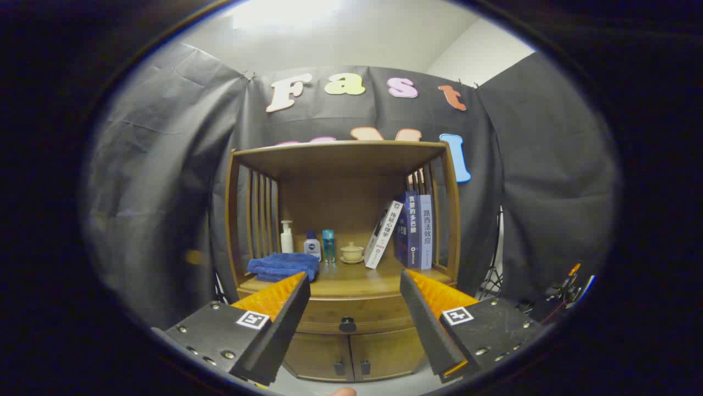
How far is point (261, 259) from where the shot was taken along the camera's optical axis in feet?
1.383

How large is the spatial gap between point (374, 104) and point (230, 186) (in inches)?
34.28

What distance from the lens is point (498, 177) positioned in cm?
85.4

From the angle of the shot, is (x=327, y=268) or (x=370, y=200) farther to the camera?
(x=370, y=200)

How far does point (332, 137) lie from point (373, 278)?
730 millimetres

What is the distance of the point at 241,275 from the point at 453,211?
55.0 centimetres

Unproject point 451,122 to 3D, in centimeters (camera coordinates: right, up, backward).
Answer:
(57.4, 56.8, -85.5)

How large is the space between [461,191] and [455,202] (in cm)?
53.2

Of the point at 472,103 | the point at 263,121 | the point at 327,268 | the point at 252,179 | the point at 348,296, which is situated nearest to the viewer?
the point at 348,296

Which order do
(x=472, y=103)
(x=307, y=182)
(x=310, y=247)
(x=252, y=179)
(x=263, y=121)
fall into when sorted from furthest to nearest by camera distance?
(x=472, y=103)
(x=263, y=121)
(x=307, y=182)
(x=310, y=247)
(x=252, y=179)

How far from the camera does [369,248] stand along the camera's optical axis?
59.7 cm

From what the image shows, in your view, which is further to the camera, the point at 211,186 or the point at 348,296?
the point at 211,186

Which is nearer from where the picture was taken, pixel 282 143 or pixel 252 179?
pixel 252 179

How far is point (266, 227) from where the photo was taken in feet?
1.877

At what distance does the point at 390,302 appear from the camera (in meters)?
0.330

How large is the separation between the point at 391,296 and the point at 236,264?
0.366 metres

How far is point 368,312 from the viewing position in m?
0.325

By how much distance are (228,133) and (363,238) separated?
92.6cm

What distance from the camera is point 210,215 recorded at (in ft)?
2.114

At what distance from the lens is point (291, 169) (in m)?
0.560

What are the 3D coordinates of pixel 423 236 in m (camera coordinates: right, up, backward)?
(0.193, -0.101, -0.483)

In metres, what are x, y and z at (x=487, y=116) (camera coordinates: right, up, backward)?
(0.949, 0.730, -0.872)

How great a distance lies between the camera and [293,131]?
0.816m
